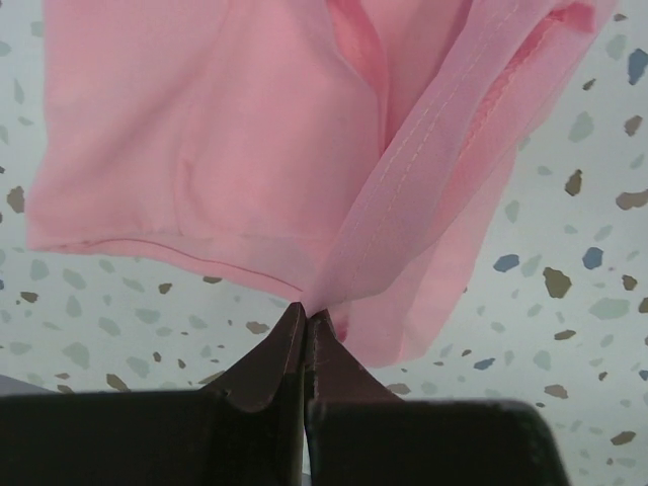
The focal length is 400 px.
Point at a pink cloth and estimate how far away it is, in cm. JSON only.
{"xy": [314, 151], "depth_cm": 22.5}
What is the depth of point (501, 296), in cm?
26.1
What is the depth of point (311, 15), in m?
0.192
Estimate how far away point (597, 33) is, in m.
0.184
